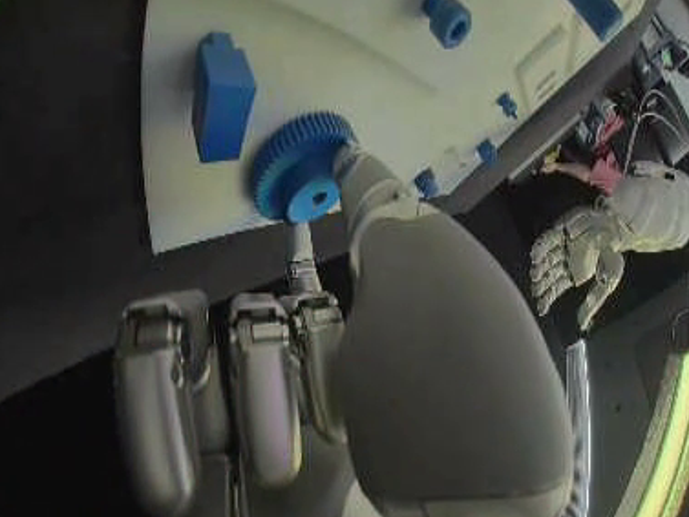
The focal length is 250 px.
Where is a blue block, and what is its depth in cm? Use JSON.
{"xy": [223, 94], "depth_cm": 4.7}
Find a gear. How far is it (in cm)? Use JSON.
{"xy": [306, 168], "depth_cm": 10.8}
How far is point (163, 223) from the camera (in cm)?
9.7
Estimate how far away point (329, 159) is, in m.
0.11
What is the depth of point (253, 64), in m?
0.07
